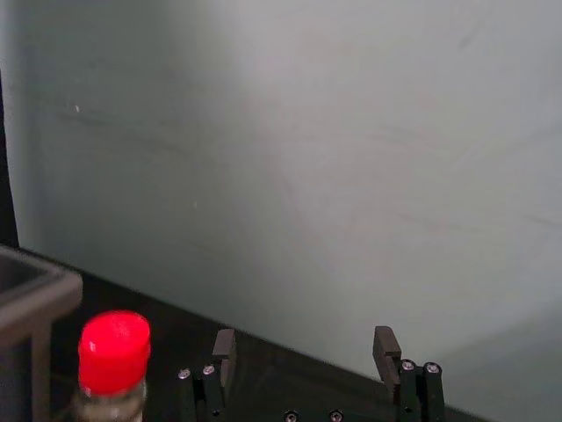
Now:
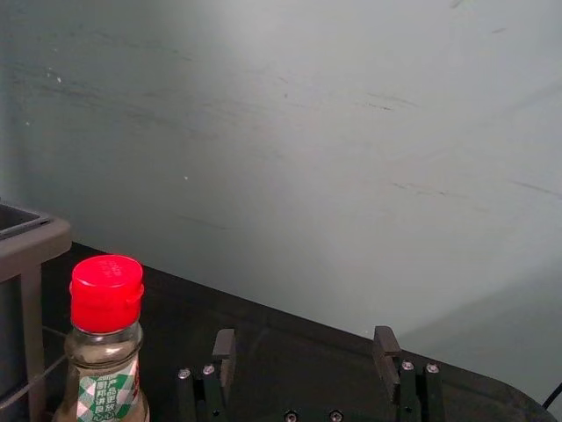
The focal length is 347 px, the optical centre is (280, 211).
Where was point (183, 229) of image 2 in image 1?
[191, 254]
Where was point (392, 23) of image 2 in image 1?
[399, 59]
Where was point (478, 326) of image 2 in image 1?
[489, 361]
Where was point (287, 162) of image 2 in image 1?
[295, 191]
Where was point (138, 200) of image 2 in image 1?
[148, 225]
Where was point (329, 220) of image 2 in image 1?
[337, 249]
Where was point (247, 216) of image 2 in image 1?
[254, 244]
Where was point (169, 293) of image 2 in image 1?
[175, 326]
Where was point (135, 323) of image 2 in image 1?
[141, 381]
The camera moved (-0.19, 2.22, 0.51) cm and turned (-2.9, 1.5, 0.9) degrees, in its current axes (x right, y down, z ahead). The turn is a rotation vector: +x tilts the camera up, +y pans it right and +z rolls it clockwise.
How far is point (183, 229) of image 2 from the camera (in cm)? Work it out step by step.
In image 1: (191, 254)
Lens distortion: small
With the camera's turn undone = (191, 254) rotated by (2.9, -1.5, -0.9) degrees = (182, 238)
Shift in y = 238 - 229 = 9 px, too small to triangulate
Estimated depth ≈ 77.1 cm
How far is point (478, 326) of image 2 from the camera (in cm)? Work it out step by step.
In image 1: (489, 361)
Lens distortion: small
With the camera's turn undone = (489, 361) rotated by (2.9, -1.5, -0.9) degrees = (475, 335)
Shift in y = 335 - 326 = 9 px, too small to triangulate
Estimated depth ≈ 68.7 cm
